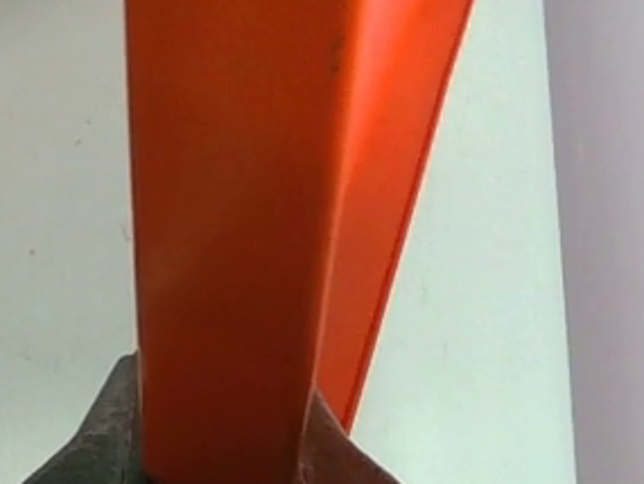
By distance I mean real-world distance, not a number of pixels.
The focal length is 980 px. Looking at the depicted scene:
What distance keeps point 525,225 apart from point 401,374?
7.20 inches

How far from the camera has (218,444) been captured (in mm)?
95

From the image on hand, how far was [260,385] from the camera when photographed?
91mm

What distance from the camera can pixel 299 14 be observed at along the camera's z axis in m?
0.068

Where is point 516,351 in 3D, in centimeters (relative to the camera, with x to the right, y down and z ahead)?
(10.8, 6.3, 56.4)

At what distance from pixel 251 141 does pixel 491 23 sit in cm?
53.6

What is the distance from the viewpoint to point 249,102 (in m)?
0.072

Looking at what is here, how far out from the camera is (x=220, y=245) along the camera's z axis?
8.1 centimetres

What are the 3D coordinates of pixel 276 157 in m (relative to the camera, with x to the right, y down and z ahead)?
(-0.004, -0.006, 0.075)

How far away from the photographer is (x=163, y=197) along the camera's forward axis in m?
0.078

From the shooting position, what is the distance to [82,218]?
0.978ft

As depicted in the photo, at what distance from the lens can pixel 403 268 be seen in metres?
0.465

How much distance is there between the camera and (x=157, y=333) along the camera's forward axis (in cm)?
8.8

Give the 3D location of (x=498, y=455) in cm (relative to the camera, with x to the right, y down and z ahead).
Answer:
(9.3, 11.5, 53.1)

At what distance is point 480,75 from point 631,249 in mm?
184
